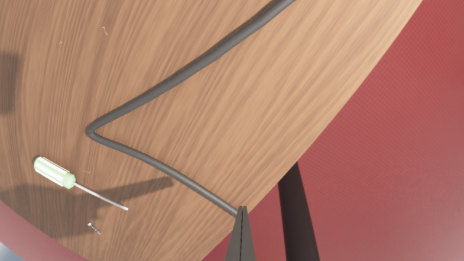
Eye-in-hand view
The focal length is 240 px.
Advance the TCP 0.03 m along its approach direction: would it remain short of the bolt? Yes
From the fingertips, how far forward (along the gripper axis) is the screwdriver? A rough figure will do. Roughly 0.04 m
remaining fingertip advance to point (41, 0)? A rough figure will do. Roughly 0.06 m
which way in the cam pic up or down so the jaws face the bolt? Down
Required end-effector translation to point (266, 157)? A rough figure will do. Right: 0.02 m, up: 0.00 m, forward: 0.06 m
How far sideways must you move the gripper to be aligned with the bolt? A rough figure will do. Left: 0.20 m
